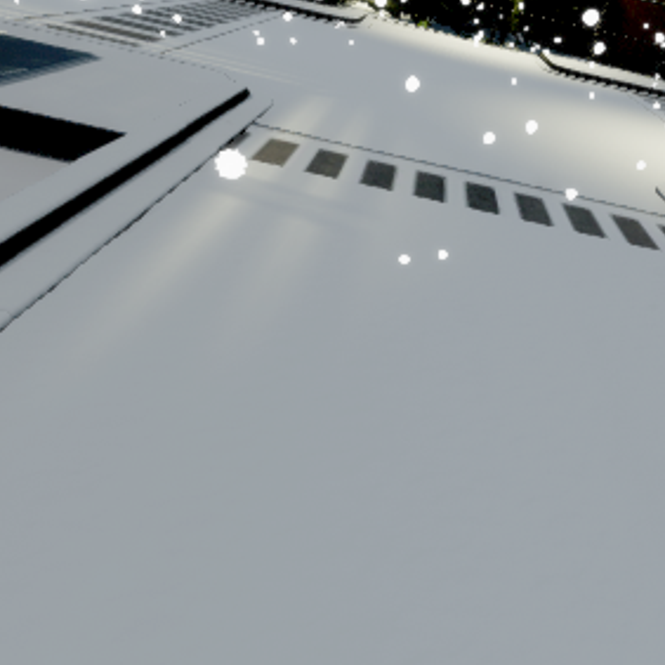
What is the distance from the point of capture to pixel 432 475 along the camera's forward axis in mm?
4320

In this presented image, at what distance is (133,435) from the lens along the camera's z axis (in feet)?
13.8

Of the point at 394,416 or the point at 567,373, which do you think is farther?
the point at 567,373

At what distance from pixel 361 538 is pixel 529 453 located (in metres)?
1.47

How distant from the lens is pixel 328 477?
4.15m

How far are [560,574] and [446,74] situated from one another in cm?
1906

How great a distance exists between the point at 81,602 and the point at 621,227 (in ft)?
28.9

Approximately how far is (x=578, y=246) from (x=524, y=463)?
194 inches

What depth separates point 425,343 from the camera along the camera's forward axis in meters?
5.81

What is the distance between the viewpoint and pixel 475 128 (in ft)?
47.0

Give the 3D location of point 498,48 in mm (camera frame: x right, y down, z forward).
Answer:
(6910, -11638, 30612)

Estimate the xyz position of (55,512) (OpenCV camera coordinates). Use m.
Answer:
(-1.27, 0.84, 3.58)

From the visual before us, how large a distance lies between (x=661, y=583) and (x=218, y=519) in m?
2.30

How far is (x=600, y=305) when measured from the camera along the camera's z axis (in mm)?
7205

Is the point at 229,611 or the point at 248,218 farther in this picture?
the point at 248,218

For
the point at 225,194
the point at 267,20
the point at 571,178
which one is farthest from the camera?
the point at 267,20

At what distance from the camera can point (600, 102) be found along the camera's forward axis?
2186cm

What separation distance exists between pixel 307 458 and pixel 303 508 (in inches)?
16.5

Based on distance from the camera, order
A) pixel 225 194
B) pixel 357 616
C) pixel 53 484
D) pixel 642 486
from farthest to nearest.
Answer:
pixel 225 194, pixel 642 486, pixel 53 484, pixel 357 616

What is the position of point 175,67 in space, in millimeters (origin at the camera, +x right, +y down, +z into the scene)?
(-2518, -4339, 12592)

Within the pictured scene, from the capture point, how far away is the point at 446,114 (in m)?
15.1

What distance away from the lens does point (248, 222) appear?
7.49 m

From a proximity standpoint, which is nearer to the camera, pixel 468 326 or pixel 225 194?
pixel 468 326
